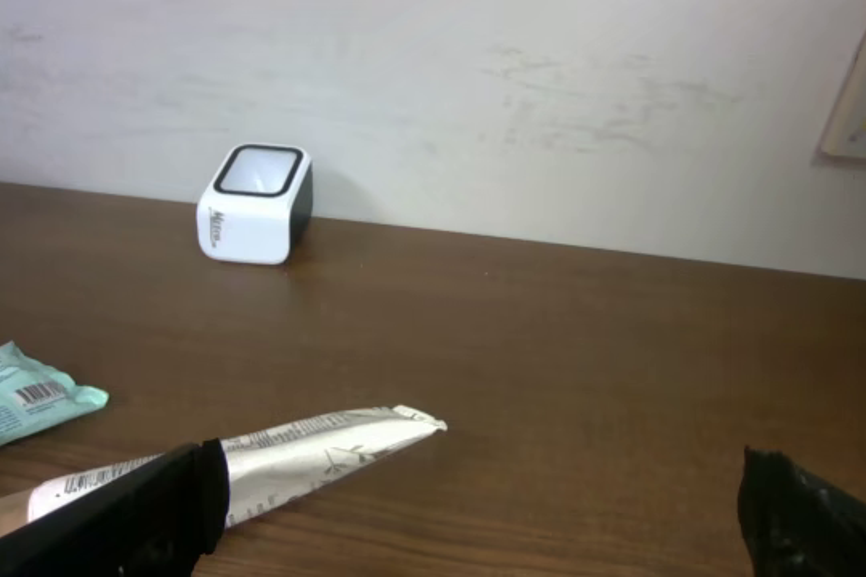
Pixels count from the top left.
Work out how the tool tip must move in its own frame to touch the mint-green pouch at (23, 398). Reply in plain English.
The TCP reaches the mint-green pouch at (23, 398) after a tool-frame translation of 262 mm left, 113 mm down and 172 mm forward.
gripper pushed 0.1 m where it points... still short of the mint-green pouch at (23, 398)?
yes
